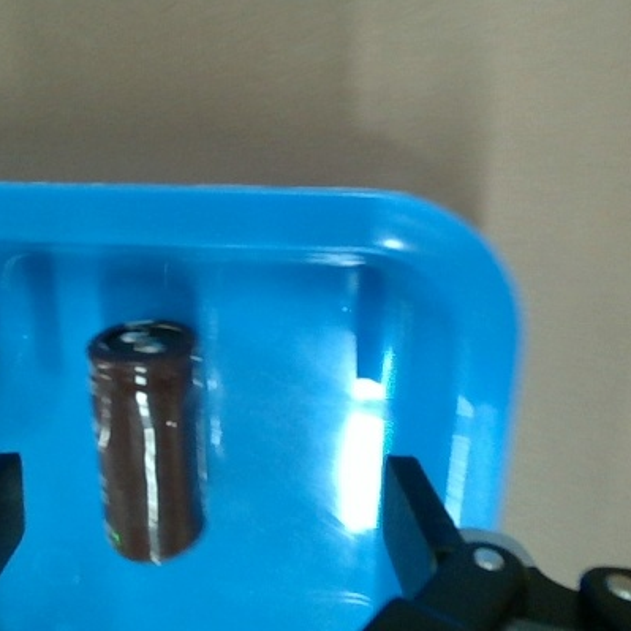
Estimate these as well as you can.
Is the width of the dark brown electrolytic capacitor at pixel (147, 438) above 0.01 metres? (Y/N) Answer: Y.
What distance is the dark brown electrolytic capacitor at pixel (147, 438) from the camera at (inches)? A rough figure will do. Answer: Approximately 6 inches.
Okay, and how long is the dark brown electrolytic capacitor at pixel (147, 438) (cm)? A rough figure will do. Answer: Approximately 7 centimetres.
